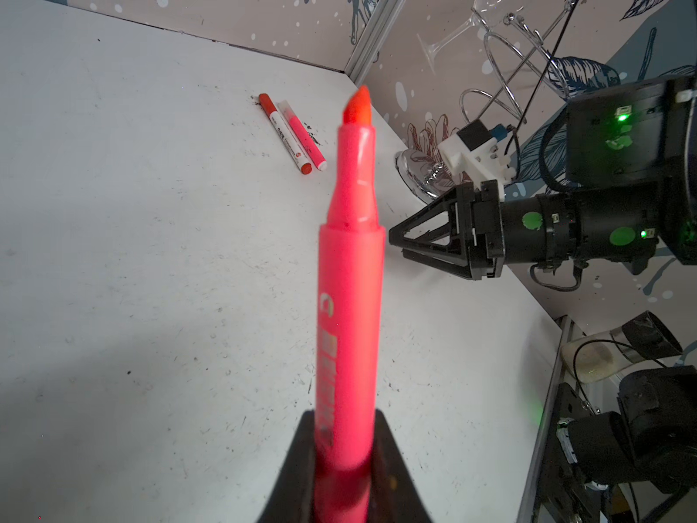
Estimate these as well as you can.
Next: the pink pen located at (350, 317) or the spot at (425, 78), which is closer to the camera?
pink pen located at (350, 317)
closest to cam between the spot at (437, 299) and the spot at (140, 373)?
spot at (140, 373)
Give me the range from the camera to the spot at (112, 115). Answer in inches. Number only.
11.3
